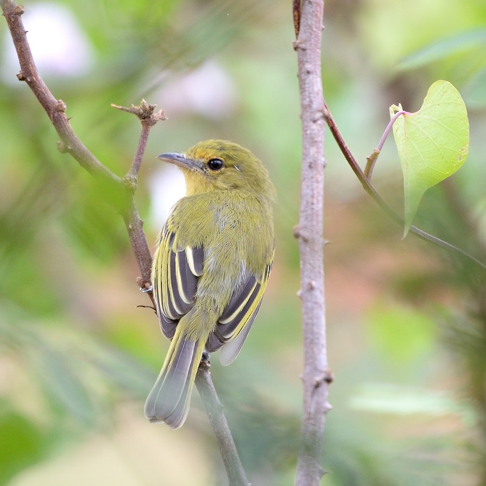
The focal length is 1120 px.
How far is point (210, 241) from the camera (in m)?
0.387
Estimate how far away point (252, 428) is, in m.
0.189
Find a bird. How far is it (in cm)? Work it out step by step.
Position in the image: (208, 266)
Edges: (174, 427), (236, 144)
Apparent size = sqrt((236 - 174)^2 + (427 - 144)^2) = 290 px
Actual size: about 9.8 cm
Distance = focal length * actual size / apparent size = 1120 * 9.8 / 290 = 37.8 cm
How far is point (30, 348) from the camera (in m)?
0.192
